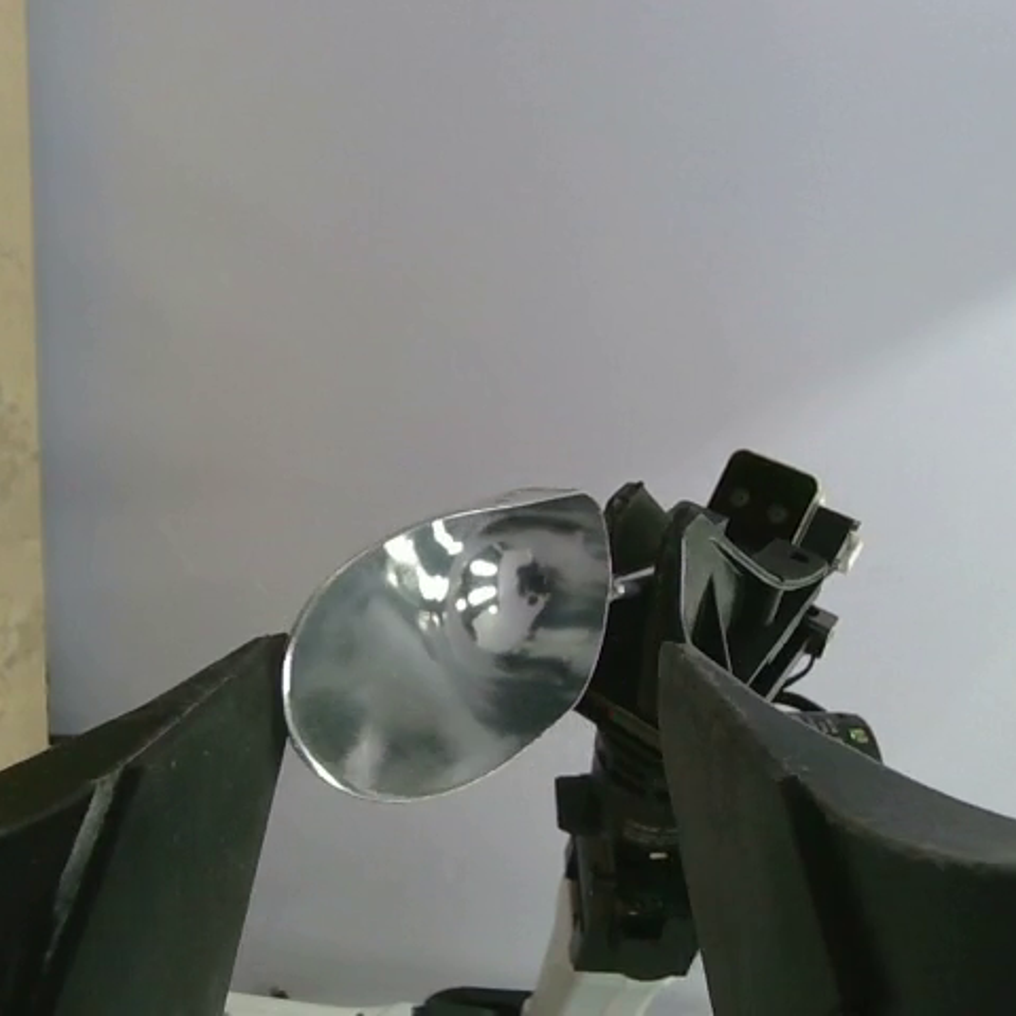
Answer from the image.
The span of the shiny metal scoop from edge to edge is six centimetres.
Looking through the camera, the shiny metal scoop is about seventeen centimetres away.
